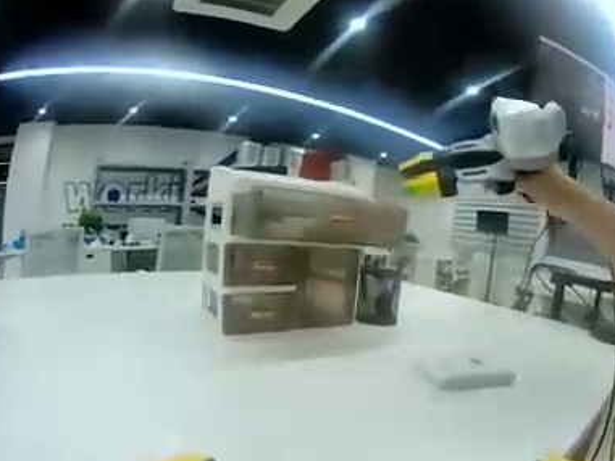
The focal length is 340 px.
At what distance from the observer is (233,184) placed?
0.47 metres

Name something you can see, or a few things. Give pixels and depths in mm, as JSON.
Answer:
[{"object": "dark cylindrical pen cup", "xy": [378, 290], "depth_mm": 620}, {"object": "round white tabletop", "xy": [94, 377], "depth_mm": 297}]

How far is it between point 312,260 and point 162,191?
15.880ft

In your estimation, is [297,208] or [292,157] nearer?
[297,208]

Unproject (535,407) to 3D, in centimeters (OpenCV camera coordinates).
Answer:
(23.8, 18.0, 26.5)

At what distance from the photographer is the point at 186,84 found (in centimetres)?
383.6

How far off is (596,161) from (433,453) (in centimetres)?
105.3

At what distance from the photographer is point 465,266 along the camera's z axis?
4.49 m

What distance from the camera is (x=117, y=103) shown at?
4.04 metres

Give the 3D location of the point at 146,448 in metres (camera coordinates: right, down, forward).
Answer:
(-0.130, 0.149, 0.195)

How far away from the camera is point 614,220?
0.926ft

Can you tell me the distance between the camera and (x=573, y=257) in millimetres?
804

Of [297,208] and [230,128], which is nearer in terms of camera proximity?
[297,208]

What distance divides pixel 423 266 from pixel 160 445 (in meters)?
4.35

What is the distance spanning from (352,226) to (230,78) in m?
3.73

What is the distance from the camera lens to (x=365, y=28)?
2.63 metres

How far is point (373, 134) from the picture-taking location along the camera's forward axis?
16.603ft

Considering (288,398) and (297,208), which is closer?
(288,398)
